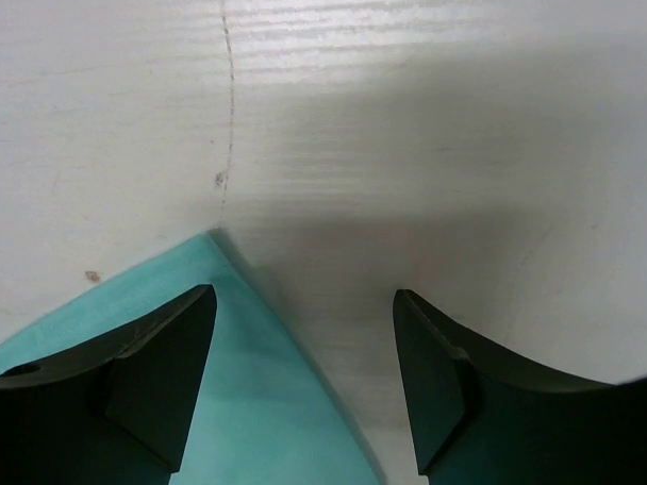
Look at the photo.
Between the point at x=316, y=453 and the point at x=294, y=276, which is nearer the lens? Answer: point at x=294, y=276
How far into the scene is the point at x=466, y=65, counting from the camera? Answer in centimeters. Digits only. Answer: 12.3
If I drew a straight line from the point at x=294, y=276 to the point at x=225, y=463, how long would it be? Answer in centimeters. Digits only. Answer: 10.9
